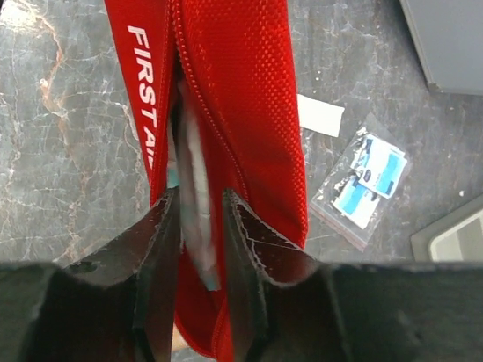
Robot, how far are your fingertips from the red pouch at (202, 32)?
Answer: Roughly 7.0 cm.
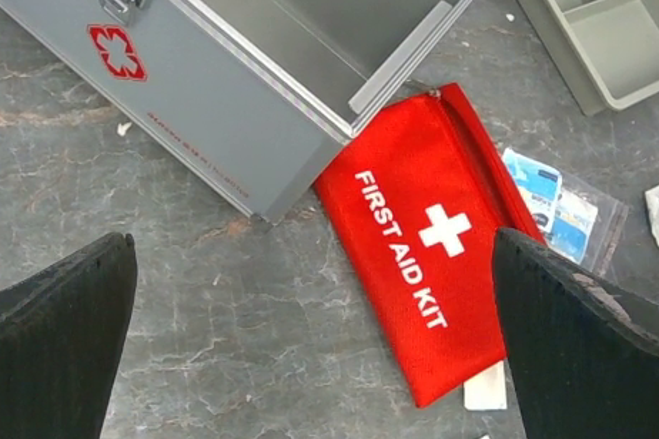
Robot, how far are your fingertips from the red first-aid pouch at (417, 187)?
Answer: Roughly 28.3 cm.
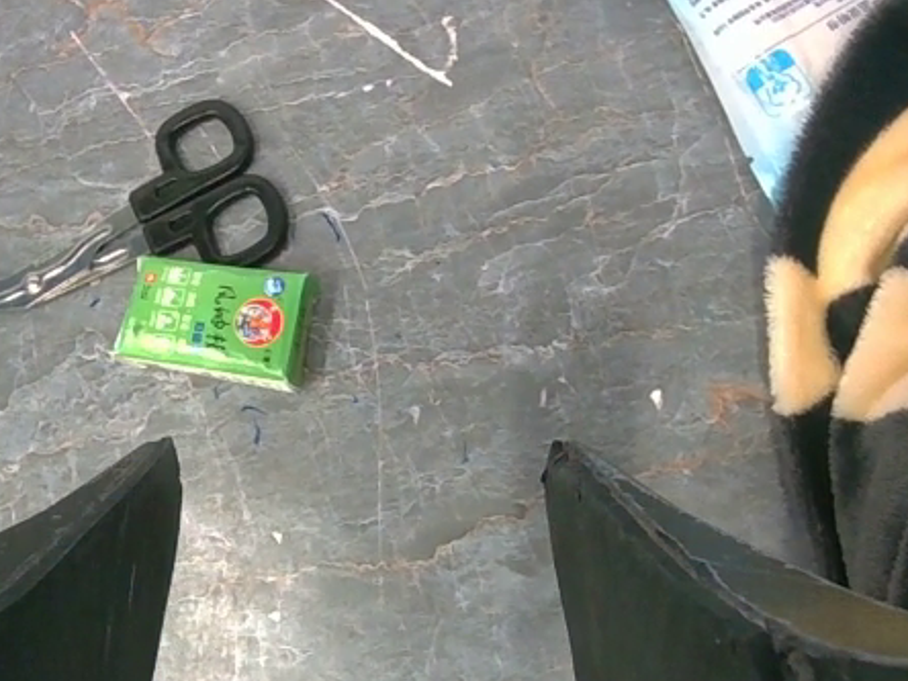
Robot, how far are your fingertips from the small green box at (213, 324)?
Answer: Roughly 13.4 cm.
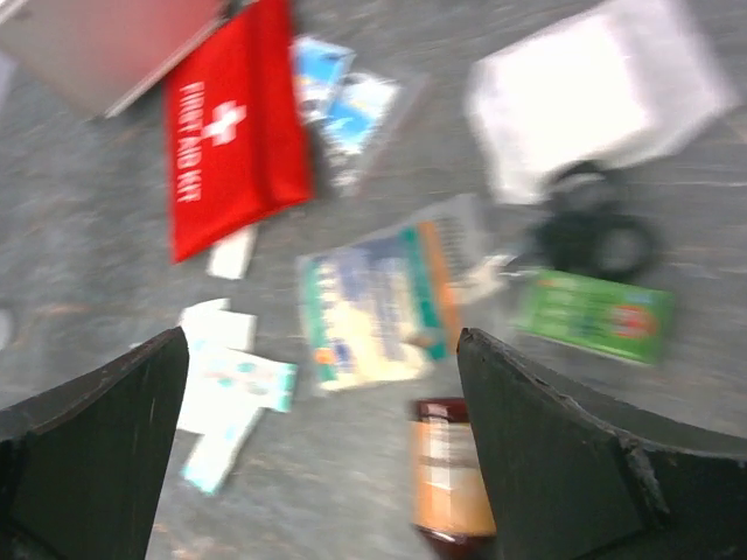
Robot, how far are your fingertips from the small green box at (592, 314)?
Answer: Roughly 15.3 cm.
